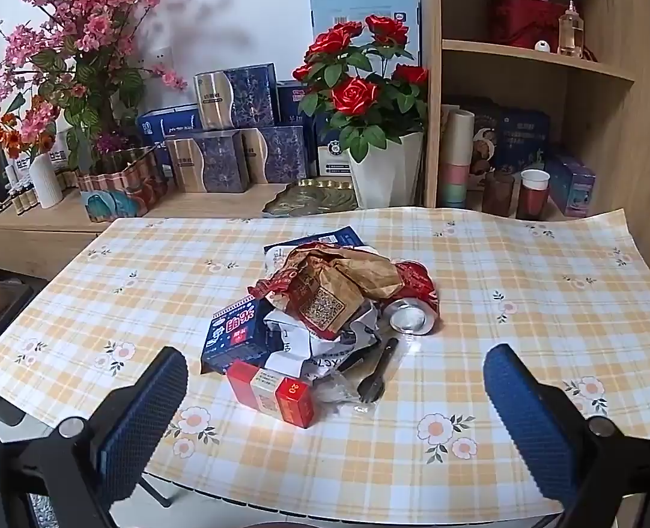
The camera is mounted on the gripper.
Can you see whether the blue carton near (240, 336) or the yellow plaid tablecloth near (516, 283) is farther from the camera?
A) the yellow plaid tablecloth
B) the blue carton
A)
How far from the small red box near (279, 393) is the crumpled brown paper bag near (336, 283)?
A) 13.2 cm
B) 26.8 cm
A)
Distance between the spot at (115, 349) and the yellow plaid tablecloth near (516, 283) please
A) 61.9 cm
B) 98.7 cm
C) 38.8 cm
A)
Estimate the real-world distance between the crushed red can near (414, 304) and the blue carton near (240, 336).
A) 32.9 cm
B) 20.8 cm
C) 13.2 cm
B)
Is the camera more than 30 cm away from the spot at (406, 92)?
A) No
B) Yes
B)
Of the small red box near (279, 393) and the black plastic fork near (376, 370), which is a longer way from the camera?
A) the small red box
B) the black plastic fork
B)
